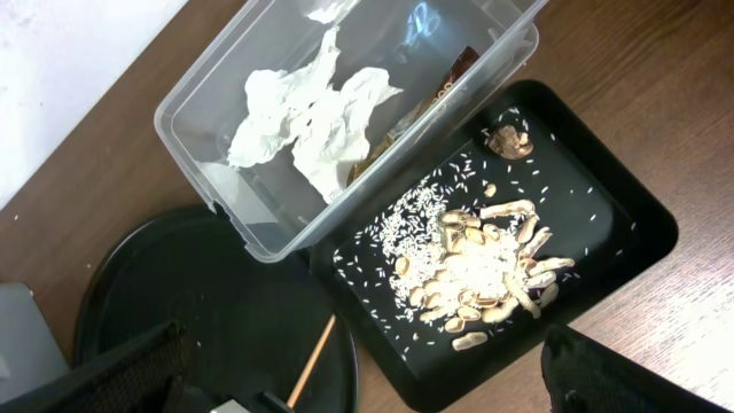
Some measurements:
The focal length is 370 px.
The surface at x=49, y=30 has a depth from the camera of 39 cm.
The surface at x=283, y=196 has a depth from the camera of 41 cm.
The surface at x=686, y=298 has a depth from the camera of 32 cm.
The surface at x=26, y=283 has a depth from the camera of 51 cm.
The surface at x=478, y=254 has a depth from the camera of 36 cm.
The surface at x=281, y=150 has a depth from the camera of 41 cm.
